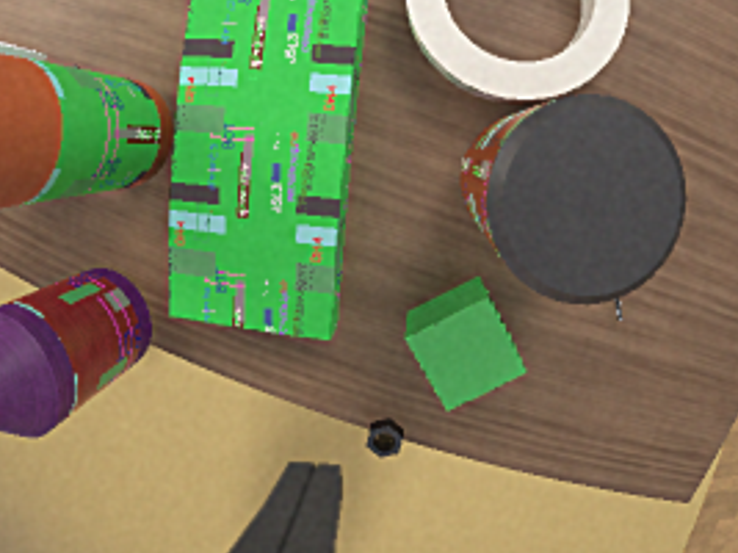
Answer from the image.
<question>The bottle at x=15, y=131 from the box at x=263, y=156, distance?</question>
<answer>12.0 centimetres</answer>
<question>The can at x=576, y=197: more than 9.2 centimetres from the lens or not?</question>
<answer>yes</answer>
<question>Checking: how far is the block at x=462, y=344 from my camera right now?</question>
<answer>24.7 centimetres</answer>
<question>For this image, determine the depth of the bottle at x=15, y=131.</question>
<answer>15.9 centimetres</answer>
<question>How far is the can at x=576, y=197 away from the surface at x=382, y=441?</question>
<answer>20.8 centimetres</answer>
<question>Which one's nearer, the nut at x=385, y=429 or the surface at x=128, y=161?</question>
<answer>the surface at x=128, y=161</answer>
